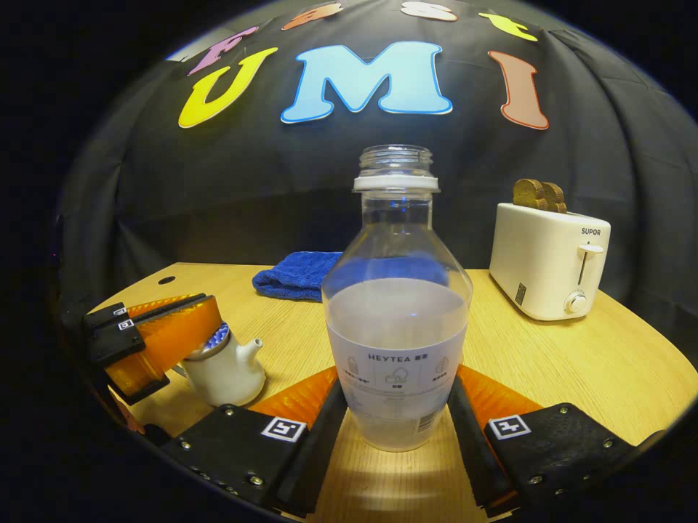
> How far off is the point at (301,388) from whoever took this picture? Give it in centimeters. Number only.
10.7
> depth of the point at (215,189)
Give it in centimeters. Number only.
53.1
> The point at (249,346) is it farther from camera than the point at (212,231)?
No
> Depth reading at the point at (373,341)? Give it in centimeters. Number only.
7.2
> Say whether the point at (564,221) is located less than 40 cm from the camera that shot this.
Yes
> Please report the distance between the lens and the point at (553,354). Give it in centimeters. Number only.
16.0
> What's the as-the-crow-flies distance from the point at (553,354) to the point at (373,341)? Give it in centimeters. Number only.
24.7
